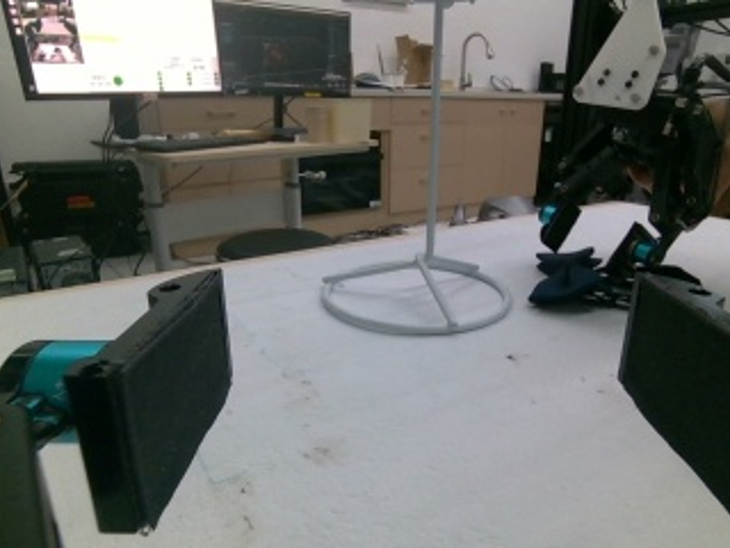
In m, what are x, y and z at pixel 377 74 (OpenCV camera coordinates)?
(0.076, -1.206, 2.986)

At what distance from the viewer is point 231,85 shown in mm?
1814

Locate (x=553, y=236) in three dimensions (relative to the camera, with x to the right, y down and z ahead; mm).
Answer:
(149, -30, 388)

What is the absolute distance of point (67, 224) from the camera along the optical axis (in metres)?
2.470

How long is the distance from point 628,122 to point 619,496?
261mm

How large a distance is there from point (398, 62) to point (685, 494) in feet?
10.308

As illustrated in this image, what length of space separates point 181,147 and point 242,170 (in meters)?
1.091

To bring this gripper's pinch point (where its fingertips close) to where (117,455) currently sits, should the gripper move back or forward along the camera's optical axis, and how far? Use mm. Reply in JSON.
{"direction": "back", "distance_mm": 54}

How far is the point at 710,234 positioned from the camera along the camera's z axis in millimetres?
536

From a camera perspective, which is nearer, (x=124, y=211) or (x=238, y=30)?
(x=238, y=30)

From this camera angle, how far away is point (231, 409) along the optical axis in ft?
0.763

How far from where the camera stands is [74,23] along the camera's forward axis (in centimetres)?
138.7

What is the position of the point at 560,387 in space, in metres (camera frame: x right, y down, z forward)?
(0.099, 0.057, 0.248)

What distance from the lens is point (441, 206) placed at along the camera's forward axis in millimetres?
3203

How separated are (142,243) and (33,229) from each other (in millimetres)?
491

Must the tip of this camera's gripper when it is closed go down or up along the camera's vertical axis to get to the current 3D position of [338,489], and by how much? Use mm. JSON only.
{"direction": "down", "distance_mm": 73}

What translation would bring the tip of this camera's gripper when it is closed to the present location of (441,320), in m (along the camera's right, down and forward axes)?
(0.038, 0.023, 0.214)

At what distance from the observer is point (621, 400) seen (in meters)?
0.235

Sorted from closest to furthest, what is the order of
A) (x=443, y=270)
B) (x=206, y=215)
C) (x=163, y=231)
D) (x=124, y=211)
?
(x=443, y=270) → (x=163, y=231) → (x=206, y=215) → (x=124, y=211)

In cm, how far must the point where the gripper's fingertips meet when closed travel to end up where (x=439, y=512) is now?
9.9

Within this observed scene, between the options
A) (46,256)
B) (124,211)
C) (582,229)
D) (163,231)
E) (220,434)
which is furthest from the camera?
(124,211)

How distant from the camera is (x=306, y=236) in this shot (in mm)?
1372

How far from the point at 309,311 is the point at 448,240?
22.1cm

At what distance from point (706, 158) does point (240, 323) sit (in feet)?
1.040

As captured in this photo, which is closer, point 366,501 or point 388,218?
point 366,501

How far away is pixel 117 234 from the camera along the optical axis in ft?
8.454
